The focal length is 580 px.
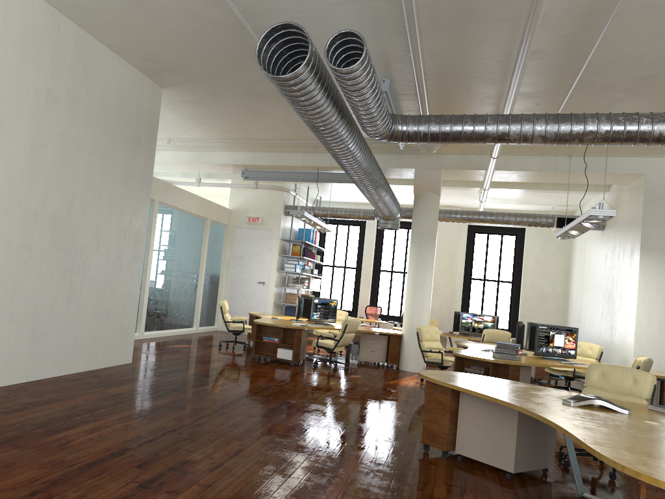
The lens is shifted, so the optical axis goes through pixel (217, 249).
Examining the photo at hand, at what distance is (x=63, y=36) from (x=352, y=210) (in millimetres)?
10411

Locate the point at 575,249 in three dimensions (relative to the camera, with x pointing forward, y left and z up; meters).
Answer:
(15.83, -9.85, -0.01)

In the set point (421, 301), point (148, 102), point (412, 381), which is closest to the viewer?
point (148, 102)

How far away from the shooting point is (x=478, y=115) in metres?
6.72

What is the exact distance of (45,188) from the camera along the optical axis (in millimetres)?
6923

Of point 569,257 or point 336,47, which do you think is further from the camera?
point 569,257

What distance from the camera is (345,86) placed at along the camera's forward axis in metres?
5.40

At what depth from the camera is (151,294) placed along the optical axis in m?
12.9

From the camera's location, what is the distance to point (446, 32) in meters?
6.36

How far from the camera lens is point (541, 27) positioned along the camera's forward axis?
6033 mm

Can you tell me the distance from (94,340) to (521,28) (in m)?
6.46

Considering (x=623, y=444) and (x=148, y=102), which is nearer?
(x=623, y=444)

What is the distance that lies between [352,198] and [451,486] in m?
14.2

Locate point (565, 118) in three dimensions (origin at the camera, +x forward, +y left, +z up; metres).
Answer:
(6.34, -3.84, 1.44)

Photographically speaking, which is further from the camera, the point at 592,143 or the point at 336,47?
the point at 592,143

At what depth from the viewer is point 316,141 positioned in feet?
38.0

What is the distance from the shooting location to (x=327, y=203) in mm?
19431

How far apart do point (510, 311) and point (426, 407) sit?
13.5 metres

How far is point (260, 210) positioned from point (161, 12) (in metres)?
10.1

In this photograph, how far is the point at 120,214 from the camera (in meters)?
8.49

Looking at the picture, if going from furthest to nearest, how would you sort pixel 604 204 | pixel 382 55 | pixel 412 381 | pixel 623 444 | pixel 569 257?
1. pixel 569 257
2. pixel 604 204
3. pixel 412 381
4. pixel 382 55
5. pixel 623 444

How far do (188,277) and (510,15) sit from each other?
9988mm

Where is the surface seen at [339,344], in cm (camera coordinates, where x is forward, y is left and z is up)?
(1058, -224, -175)
